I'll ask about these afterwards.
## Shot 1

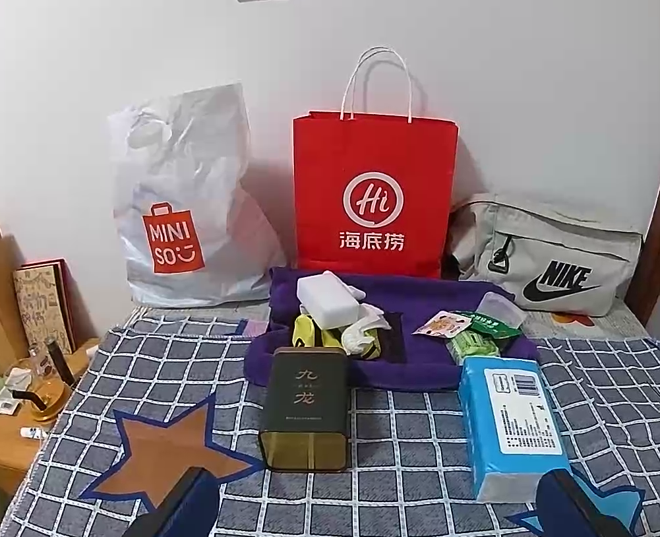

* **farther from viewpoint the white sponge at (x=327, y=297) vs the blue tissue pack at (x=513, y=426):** The white sponge.
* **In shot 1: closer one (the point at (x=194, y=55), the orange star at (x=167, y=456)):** The orange star at (x=167, y=456).
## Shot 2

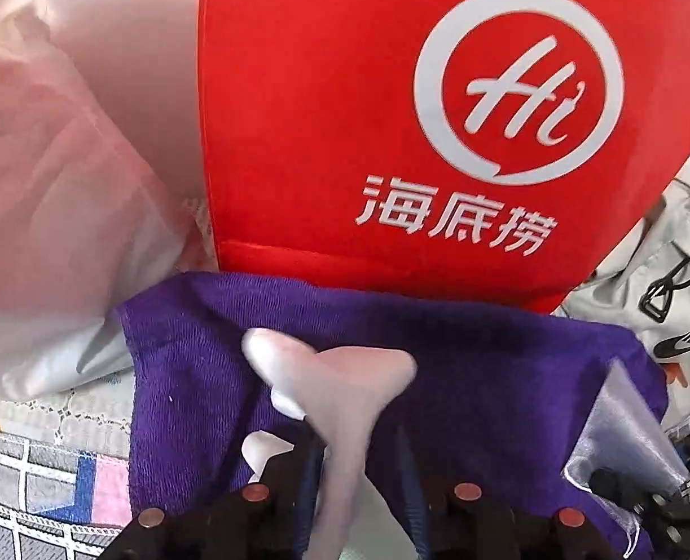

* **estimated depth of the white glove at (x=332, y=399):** 11.4 centimeters.
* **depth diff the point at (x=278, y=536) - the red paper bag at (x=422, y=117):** -4.9 centimeters.
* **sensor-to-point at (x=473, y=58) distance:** 9.1 centimeters.
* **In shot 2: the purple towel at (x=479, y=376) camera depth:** 19.5 centimeters.
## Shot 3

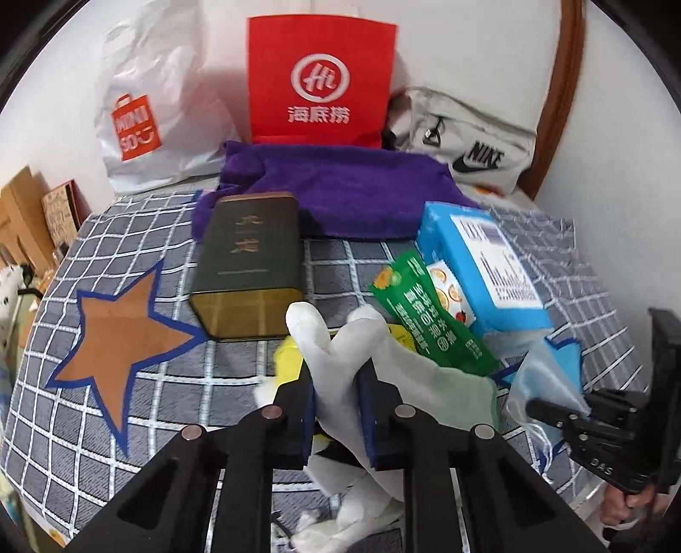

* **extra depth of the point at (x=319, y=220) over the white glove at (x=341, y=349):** 15.0 centimeters.
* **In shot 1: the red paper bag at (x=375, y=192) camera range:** 57.6 centimeters.
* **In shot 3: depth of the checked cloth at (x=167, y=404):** 15.2 centimeters.
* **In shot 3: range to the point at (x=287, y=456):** 6.4 centimeters.
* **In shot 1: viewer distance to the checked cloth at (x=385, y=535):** 29.0 centimeters.
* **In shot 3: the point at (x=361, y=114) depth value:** 35.1 centimeters.
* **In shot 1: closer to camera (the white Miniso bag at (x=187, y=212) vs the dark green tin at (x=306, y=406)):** The dark green tin.
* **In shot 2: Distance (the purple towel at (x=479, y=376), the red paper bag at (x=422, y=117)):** 15.4 centimeters.
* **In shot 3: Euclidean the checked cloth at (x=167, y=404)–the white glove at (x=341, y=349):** 14.7 centimeters.
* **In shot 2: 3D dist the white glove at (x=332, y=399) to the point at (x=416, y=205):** 8.5 centimeters.
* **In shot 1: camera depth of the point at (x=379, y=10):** 56.0 centimeters.
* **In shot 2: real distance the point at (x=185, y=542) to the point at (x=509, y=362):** 20.6 centimeters.
